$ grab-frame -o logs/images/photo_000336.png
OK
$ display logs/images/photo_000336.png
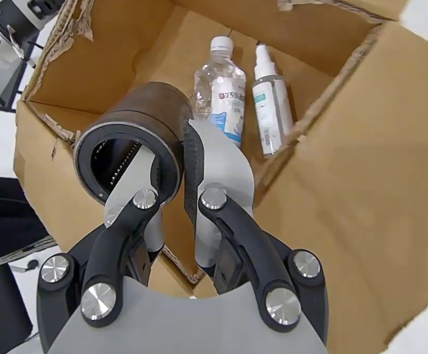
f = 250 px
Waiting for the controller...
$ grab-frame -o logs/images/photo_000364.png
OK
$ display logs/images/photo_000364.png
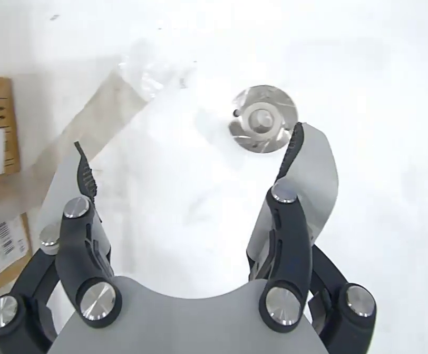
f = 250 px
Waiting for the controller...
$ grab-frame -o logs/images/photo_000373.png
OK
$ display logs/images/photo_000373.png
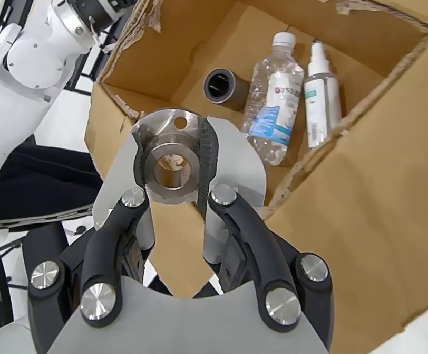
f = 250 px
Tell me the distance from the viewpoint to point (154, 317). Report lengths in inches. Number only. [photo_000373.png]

2.4

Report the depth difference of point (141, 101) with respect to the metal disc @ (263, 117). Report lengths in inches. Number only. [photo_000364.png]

1.2

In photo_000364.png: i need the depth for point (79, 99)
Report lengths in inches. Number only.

9.7

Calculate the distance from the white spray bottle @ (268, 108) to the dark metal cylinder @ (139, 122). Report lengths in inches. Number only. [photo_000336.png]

8.2

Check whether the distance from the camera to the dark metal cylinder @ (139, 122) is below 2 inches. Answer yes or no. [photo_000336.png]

no

